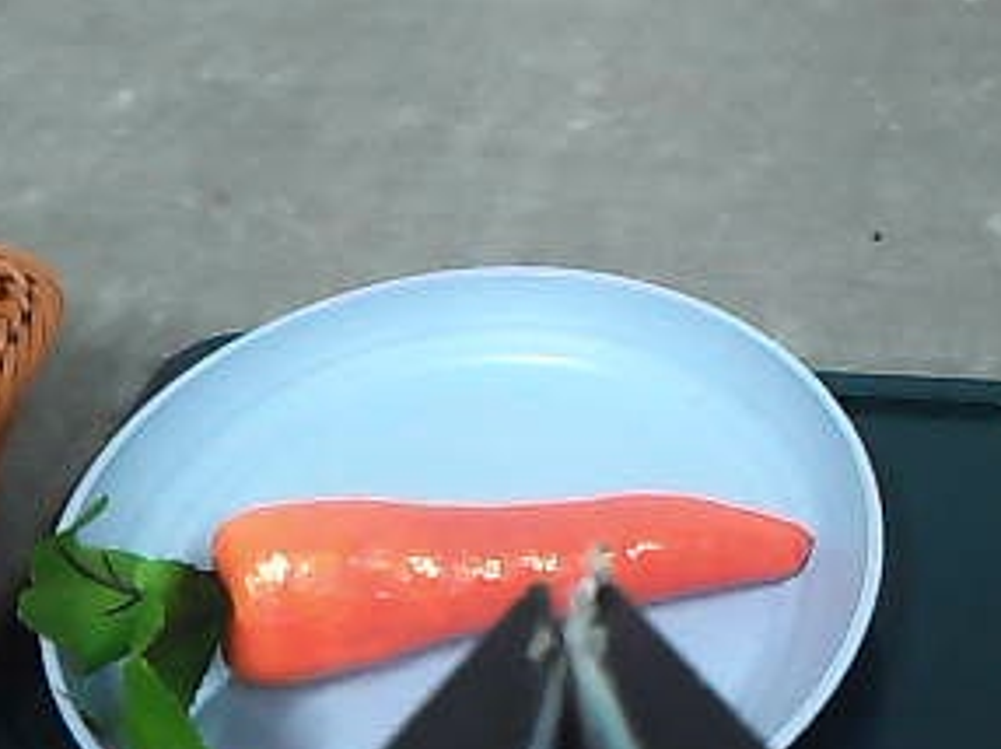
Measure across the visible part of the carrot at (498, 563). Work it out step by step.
Actual span ~ 13.3 cm
Edges: (227, 600), (792, 523)
Span in the image = sqrt((792 - 227)**2 + (600 - 523)**2) = 570 px
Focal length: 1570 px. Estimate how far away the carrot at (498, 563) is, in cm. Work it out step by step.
Depth = focal length * actual span / span in the image = 1570 * 13.3 / 570 = 36.6 cm
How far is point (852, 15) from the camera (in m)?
0.61
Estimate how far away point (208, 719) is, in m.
0.36
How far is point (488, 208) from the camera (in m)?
0.53
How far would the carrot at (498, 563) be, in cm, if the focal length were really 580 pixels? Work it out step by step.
Depth = focal length * actual span / span in the image = 580 * 13.3 / 570 = 13.5 cm
